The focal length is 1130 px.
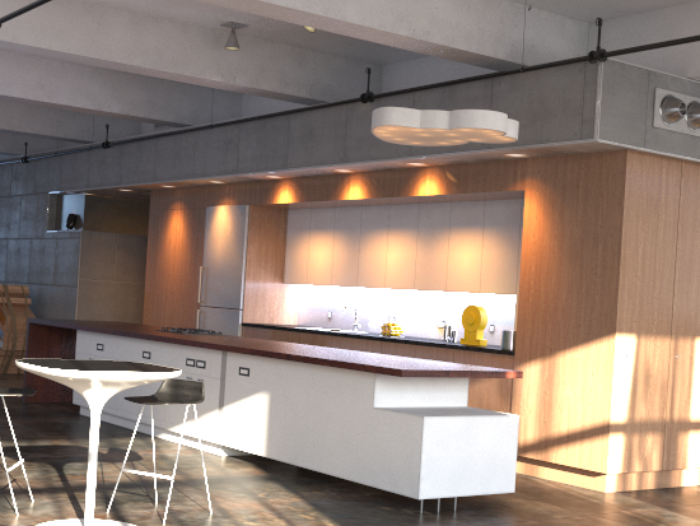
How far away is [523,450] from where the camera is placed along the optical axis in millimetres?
9569

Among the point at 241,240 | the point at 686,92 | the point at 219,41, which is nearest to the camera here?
the point at 686,92

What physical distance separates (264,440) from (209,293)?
16.7 ft

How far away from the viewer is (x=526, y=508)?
7.97m

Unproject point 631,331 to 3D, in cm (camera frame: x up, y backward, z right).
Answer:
(-55, -900, 224)

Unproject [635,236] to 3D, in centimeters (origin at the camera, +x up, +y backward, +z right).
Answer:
(21, -901, 227)

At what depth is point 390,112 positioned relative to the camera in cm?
803

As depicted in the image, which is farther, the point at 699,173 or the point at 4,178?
the point at 4,178

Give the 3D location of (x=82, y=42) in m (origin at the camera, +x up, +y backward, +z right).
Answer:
(2.00, -10.28, -2.44)

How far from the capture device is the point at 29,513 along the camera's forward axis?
6.69 metres

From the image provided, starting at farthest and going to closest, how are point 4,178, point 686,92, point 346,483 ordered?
point 4,178 > point 686,92 > point 346,483

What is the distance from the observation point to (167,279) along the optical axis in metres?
14.8

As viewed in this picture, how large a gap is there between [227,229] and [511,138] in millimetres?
5928

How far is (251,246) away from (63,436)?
394 centimetres

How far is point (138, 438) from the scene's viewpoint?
10295 millimetres

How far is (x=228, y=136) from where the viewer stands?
12869mm

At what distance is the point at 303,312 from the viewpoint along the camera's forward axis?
44.8 feet

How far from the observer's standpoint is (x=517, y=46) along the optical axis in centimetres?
955

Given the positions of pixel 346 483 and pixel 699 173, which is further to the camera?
pixel 699 173

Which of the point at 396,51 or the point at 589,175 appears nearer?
the point at 589,175

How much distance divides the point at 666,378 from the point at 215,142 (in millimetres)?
6116

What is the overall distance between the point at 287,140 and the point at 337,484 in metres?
4.57

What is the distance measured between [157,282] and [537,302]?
6.91 meters
